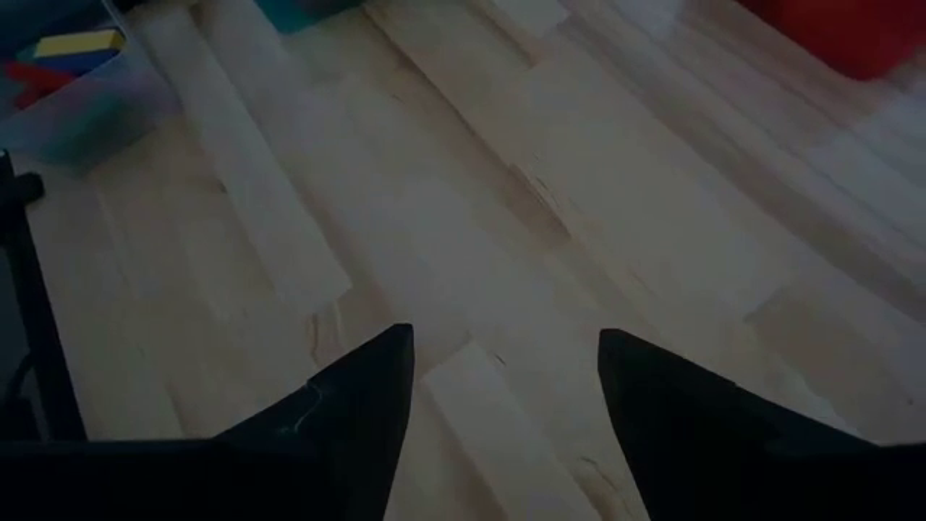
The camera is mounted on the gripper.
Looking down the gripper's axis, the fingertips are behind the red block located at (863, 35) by 10 in.
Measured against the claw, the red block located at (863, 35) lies right.
